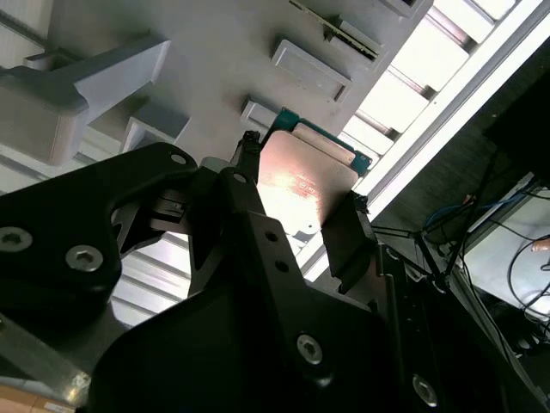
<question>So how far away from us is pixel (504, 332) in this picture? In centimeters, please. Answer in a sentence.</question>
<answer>Pixel (504, 332) lies at roughly 161.5 cm from the camera.</answer>
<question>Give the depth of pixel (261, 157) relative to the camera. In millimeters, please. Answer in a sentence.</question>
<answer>The distance from the camera to pixel (261, 157) is 136 mm.</answer>
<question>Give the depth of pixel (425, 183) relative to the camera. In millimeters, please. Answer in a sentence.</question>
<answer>In camera coordinates, pixel (425, 183) has a depth of 1256 mm.</answer>
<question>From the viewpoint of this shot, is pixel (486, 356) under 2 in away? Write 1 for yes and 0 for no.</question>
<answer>0</answer>
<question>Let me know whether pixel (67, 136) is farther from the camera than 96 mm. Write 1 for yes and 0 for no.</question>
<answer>1</answer>
